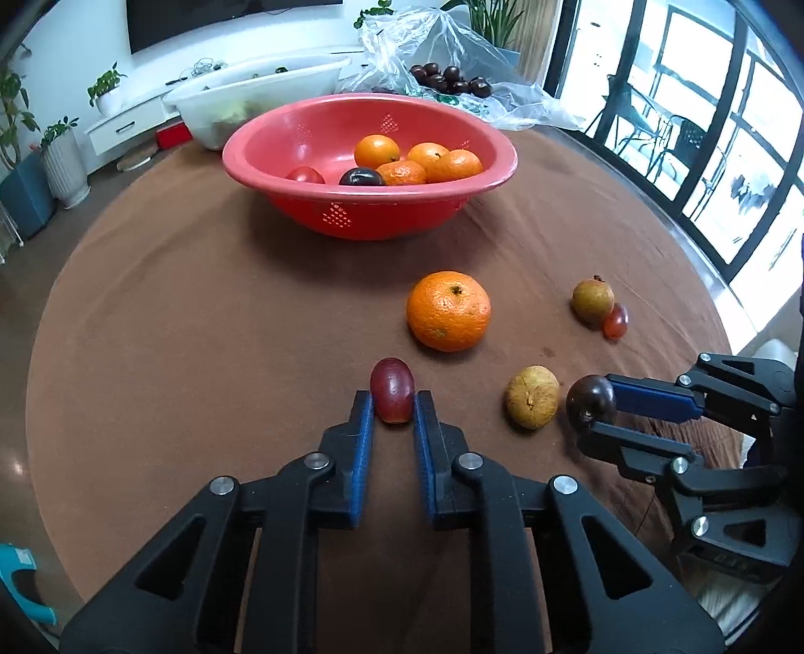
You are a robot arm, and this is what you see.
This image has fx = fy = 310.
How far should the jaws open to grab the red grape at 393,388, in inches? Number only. 0.7
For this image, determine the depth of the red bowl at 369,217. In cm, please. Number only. 15.3
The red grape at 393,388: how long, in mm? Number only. 28
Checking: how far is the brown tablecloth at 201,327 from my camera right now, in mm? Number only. 147
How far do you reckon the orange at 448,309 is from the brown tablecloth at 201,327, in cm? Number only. 13.0
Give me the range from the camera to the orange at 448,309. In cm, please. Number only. 13.1
